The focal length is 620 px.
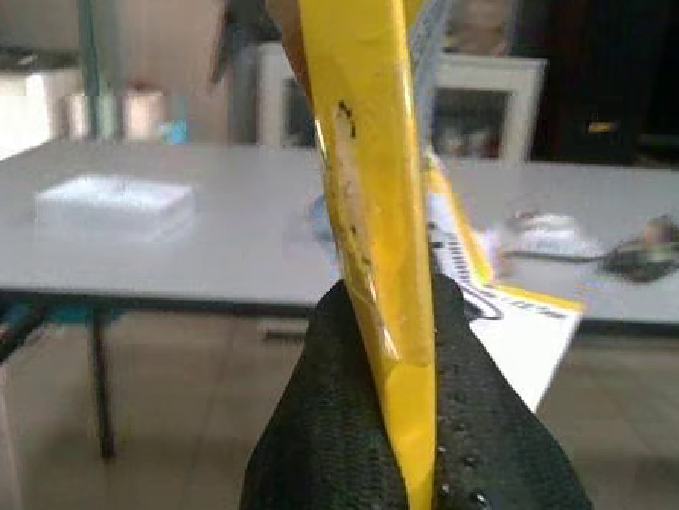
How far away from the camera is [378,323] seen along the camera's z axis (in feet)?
0.204

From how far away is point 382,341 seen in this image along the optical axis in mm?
62

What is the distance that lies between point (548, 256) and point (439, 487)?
0.592 meters

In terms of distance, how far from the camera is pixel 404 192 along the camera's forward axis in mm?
61

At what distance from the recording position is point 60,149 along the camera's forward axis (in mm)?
967

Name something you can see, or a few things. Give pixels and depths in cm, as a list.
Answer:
- packet (369,131): 6.2 cm

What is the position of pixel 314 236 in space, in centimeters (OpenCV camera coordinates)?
(-2.8, -1.9, 66.4)

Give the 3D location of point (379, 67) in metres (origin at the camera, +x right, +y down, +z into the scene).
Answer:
(0.004, -0.018, 0.061)

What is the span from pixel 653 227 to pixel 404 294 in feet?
2.078

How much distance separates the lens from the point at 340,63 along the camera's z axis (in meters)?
0.062

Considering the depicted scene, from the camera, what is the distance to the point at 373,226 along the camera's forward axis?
6.2 centimetres

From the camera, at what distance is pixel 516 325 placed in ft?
0.516

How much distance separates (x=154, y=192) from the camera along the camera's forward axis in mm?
669

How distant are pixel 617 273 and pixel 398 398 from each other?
586mm
